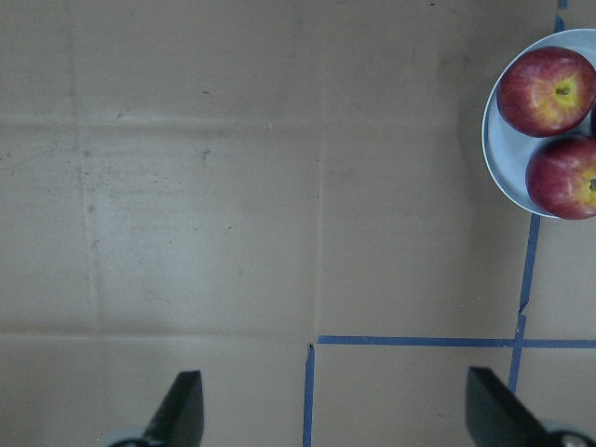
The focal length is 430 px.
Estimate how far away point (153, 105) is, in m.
0.439
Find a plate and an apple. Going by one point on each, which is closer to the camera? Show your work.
Plate: pixel (507, 148), depth: about 43.8 cm
Apple: pixel (547, 88), depth: about 36.7 cm
Comparison: 36.7 < 43.8
Closer: apple
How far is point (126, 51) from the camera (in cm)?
42.8
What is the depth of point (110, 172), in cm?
45.2
